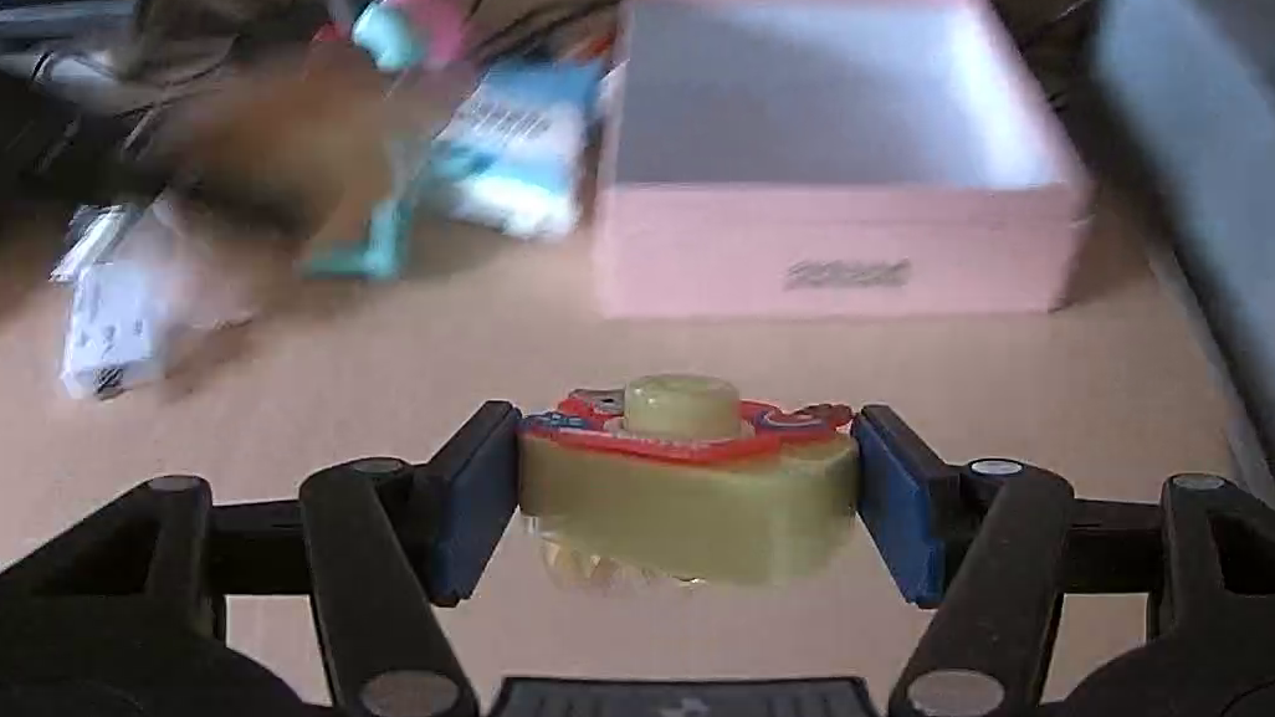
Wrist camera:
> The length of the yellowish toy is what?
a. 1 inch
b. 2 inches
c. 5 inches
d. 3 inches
b
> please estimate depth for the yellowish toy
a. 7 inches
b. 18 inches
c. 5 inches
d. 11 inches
c
